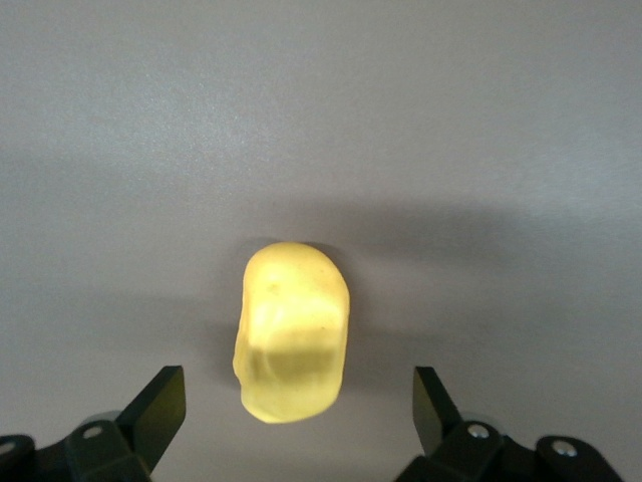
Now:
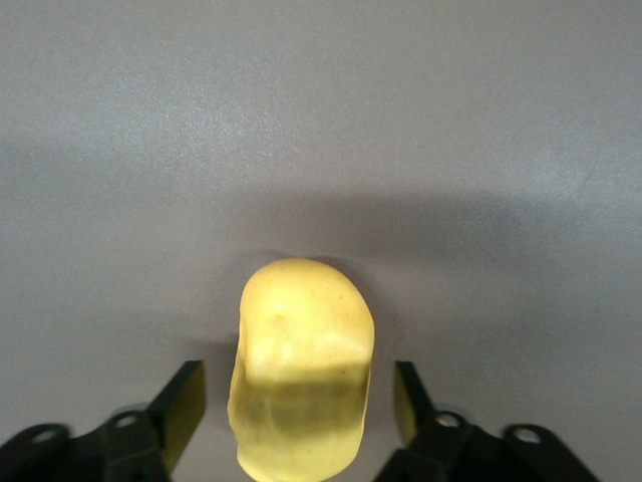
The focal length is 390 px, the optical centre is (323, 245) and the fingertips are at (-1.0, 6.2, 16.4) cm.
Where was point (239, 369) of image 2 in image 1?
[242, 327]
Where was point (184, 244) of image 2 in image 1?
[196, 232]
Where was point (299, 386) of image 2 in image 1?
[289, 340]
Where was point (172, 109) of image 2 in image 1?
[188, 124]
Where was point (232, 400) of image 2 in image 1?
[237, 352]
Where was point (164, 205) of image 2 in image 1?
[181, 200]
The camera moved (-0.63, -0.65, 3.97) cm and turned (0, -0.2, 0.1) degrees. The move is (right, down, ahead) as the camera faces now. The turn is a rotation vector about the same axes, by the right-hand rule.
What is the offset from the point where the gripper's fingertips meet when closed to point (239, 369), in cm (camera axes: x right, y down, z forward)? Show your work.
Match in image 1: (242, 327)
Lens distortion: small
With the camera's turn undone = (242, 327) rotated by (0, 0.2, -0.1) degrees = (244, 327)
Disparity in y = 327 - 369 = -42 px
Pixels from centre = 327 - 245 = 82 px
Depth = (focal length × move down - pixels from centre × move ahead) / disparity = (390 × (-0.65) - 82 × 3.97) / (-42) = (-253.5 - 325.54) / (-42) = -579.04 / (-42) = 13.8 cm
Right of the camera = (x - centre x) × depth / focal length = (239 - 323) × 13.8 / 390 = -3.0 cm
Down from the camera = (y - centre y) × depth / focal length = (369 - 245) × 13.8 / 390 = 4.4 cm
From the fingertips = (right, down, depth) - fingertips = (-3.0, 4.4, 13.8) - (-1.0, 6.2, 16.4) = (-2.0, -1.8, -2.6) cm
Between the fingers? no
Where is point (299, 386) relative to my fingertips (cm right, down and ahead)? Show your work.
Match in image 1: (289, 340)
Lens distortion: small
With the camera's turn undone = (289, 340) rotated by (0, 0.2, -0.1) degrees = (291, 340)
Disparity in y = 340 - 386 = -46 px
Pixels from centre = 340 - 245 = 95 px
Depth = (focal length × move down - pixels from centre × move ahead) / disparity = (390 × (-0.65) - 95 × 3.97) / (-46) = (-253.5 - 377.15) / (-46) = -630.65 / (-46) = 13.7 cm
Right of the camera = (x - centre x) × depth / focal length = (299 - 323) × 13.7 / 390 = -0.8 cm
Down from the camera = (y - centre y) × depth / focal length = (386 - 245) × 13.7 / 390 = 5.0 cm
From the fingertips = (right, down, depth) - fingertips = (-0.8, 5.0, 13.7) - (-1.0, 6.2, 16.4) = (0.2, -1.2, -2.7) cm
Between the fingers? maybe
